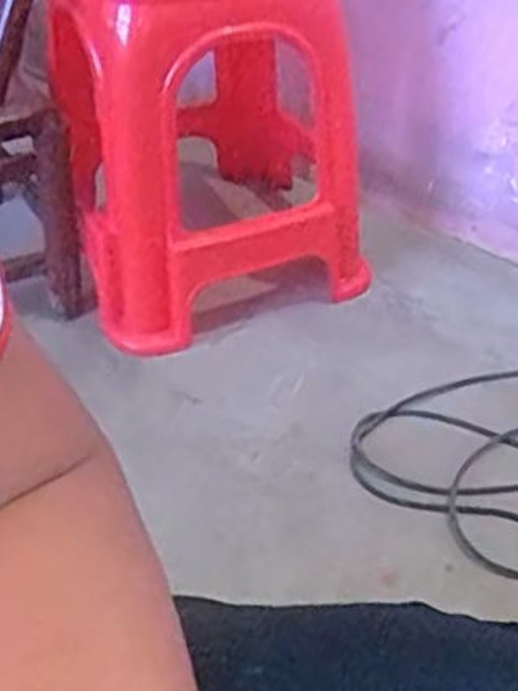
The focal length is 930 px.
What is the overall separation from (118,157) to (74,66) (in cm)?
11.2

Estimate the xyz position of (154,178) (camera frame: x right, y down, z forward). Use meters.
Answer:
(-0.115, -0.185, 1.051)

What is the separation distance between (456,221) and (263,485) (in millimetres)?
601

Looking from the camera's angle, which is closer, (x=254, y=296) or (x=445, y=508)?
(x=445, y=508)

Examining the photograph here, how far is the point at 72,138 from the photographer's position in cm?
110.9

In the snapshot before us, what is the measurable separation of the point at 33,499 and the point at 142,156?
31.36 inches

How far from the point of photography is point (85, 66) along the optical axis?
105.6cm

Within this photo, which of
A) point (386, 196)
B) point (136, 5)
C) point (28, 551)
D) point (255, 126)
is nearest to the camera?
point (28, 551)

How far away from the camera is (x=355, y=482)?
104.9cm

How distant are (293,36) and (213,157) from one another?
0.456m

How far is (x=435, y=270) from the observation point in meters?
1.301

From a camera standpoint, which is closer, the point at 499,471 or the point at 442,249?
the point at 499,471

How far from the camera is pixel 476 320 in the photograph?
128.3 centimetres

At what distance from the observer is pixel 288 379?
1195 millimetres

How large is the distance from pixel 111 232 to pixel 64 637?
0.884m

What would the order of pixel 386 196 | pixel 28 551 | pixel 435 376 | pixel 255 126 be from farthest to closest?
pixel 386 196, pixel 255 126, pixel 435 376, pixel 28 551

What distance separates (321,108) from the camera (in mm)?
1108

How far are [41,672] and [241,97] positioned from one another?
1.133m

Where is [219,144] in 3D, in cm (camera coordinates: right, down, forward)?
(-5.9, -30.7, 143.6)

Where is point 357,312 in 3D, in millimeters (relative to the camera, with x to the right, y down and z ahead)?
(134, -45, 1263)

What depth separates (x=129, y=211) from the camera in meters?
1.087

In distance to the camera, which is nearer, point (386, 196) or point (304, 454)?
point (304, 454)

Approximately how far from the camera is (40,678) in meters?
0.256
